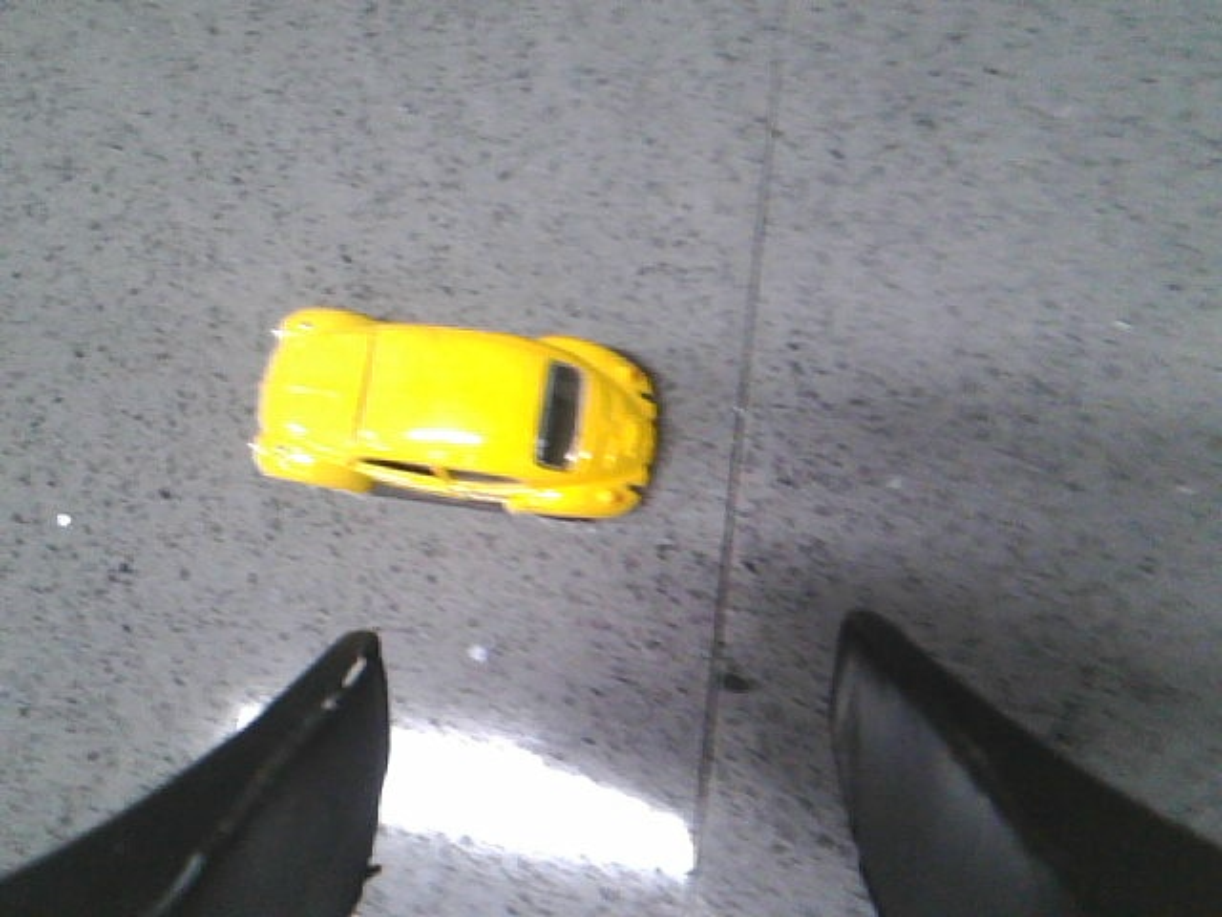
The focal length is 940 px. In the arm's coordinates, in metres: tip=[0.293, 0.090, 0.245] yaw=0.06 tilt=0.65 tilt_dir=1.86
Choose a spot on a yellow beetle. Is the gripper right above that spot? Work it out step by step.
Yellow beetle: at (524, 425)
Spot straight below the gripper: (713, 694)
Offset right in the image: about -0.038 m
Offset up in the image: about 0.062 m
Image right, in the arm's axes = (cos(yaw), sin(yaw)) = (cos(0.06), sin(0.06)) = (0.998, 0.060)
Image up, in the arm's axes = (-sin(yaw), cos(yaw)) = (-0.060, 0.998)
Move = offset right * image right + offset up * image up = -0.038 * (0.998, 0.060) + 0.062 * (-0.060, 0.998) = (-0.042, 0.060) m
Goal = tip + move = (0.293, 0.090) + (-0.042, 0.060) = (0.251, 0.150) m
Distance to move = sqrt((-0.042)^2 + 0.060^2) = 0.073 m
Lined up (within 0.02 m)? 0.073 >= 0.02, so no
